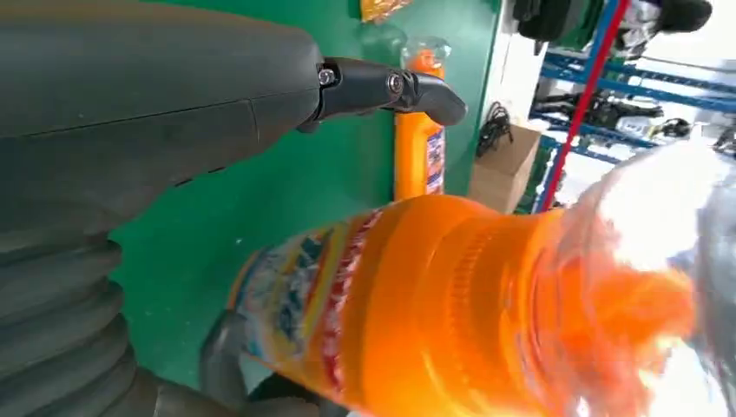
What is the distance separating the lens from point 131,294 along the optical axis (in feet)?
0.887

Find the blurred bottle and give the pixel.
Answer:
(452, 304)
